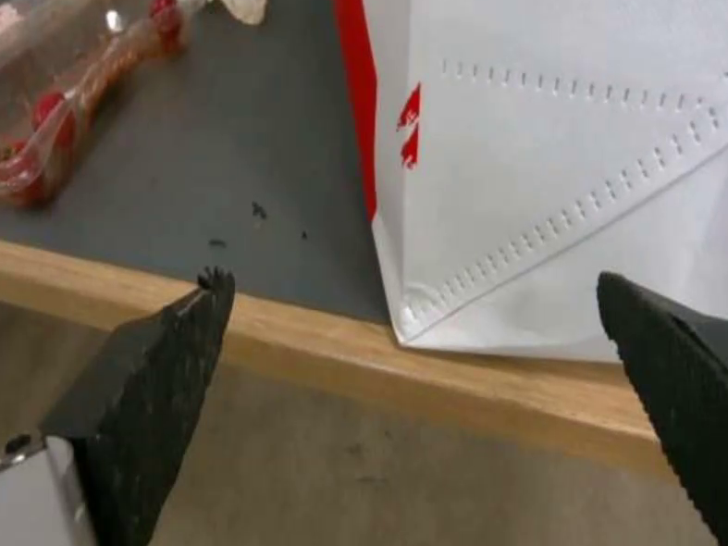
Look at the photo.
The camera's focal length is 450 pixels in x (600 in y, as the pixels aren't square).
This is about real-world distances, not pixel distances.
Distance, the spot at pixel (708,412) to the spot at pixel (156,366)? 11.0 cm.
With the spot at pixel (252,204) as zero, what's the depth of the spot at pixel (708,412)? -19.2 cm.
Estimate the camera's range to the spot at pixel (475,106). 14.7 cm.
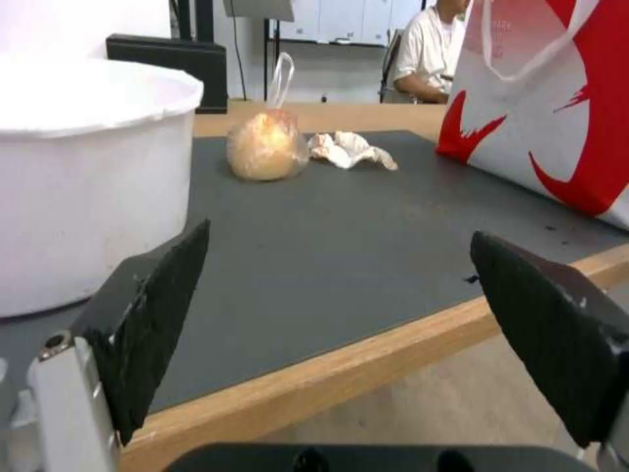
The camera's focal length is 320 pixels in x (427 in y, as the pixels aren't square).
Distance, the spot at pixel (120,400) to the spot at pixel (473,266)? 27.9 cm.
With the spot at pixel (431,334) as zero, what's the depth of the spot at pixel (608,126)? 12.3 cm.
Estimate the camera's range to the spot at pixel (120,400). 7.2 cm.
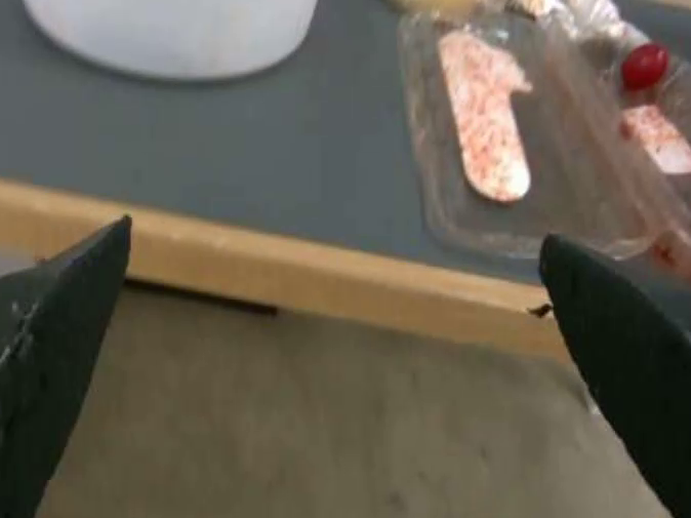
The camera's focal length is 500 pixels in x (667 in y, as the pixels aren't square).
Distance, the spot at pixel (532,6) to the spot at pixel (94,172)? 37.6 cm.
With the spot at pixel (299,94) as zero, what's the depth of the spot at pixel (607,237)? -3.8 cm.
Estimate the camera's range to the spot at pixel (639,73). 37.3 cm.
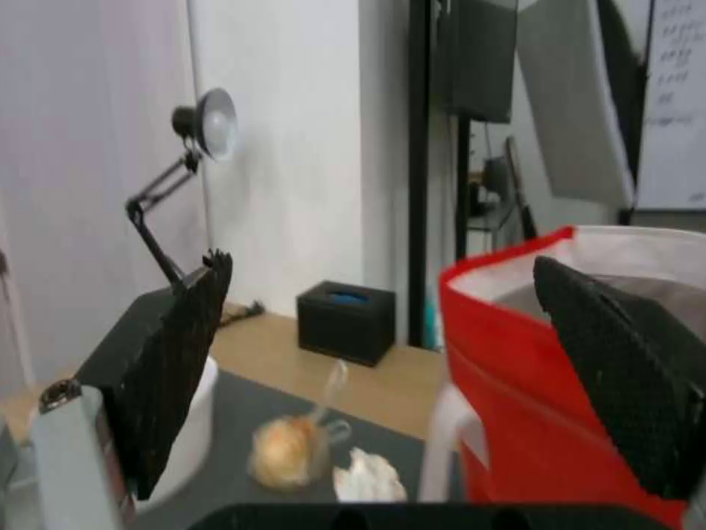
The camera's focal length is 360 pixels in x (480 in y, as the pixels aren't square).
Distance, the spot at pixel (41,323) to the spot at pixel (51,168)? 32.9 cm.
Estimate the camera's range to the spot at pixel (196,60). 104.6 cm.
